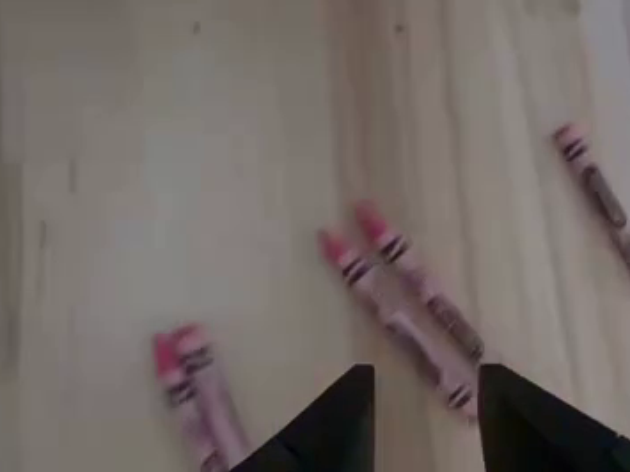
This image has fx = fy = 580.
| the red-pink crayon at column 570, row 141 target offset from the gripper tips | right by 7cm, up by 3cm, forward by 16cm |
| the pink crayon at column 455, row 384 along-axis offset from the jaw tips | 10cm |
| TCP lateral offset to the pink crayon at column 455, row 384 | right by 2cm |
